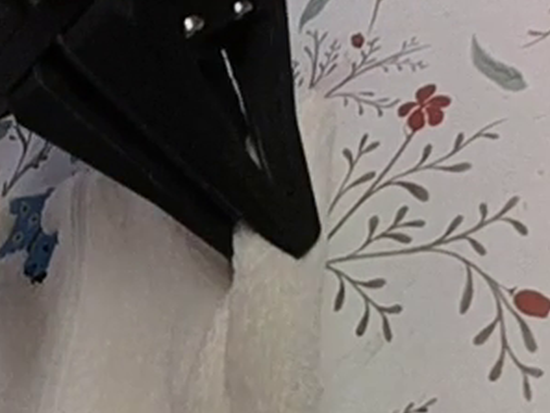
Q: how far is it pixel <425, 23> to pixel <325, 50>
(in millimetres)
A: Around 40 mm
Q: What's the camera's distance to pixel <486, 86> in millimetres?
A: Around 196 mm
Q: For this image, determine the depth of pixel <308, 123>. (in millimetres)
A: Around 222 mm
Q: How far is pixel <149, 291> from pixel <486, 86> in millimetres?
A: Around 129 mm
